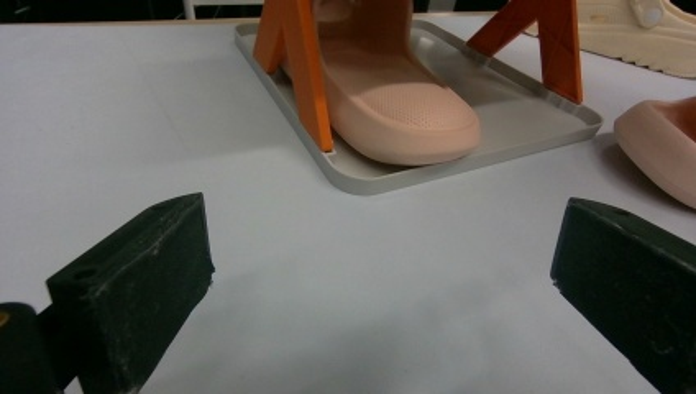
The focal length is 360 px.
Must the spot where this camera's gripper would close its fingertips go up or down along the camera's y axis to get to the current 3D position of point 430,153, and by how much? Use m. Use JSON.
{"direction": "up", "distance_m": 0.032}

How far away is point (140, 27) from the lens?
1.141ft

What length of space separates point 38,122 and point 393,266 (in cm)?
23.1

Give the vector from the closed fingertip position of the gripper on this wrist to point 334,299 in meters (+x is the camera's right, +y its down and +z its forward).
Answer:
(-0.016, 0.036, 0.037)

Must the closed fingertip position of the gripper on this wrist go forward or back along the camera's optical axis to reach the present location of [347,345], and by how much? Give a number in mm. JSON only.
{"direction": "forward", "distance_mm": 23}

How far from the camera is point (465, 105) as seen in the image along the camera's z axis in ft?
0.724

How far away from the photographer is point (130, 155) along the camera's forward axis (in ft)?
0.671

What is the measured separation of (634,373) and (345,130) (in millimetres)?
174

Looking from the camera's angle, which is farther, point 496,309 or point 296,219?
point 296,219

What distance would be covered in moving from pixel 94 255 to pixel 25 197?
154mm

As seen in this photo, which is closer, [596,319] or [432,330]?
[596,319]

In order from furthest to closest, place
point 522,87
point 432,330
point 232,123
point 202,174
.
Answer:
point 522,87 → point 232,123 → point 202,174 → point 432,330

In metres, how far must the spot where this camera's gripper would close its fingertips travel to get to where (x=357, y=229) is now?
0.069

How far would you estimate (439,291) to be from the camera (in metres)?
0.159

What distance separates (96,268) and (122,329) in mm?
12

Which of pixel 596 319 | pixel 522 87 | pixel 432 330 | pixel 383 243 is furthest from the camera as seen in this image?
pixel 522 87

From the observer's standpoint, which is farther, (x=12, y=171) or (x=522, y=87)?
(x=522, y=87)

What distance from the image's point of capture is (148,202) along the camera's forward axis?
0.179 m

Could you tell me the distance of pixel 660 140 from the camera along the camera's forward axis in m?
0.220

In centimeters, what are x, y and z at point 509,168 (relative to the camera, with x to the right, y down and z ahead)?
(10.8, -2.0, 23.9)

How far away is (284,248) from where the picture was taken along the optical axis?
167 millimetres

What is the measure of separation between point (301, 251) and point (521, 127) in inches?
8.17

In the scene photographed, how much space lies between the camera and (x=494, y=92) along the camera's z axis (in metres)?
0.320

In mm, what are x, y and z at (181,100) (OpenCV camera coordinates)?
(-119, -69, 254)

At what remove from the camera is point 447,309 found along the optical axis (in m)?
0.153

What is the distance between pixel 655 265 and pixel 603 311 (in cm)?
1.7

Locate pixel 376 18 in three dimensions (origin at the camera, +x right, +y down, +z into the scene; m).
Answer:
(0.024, -0.151, 0.299)
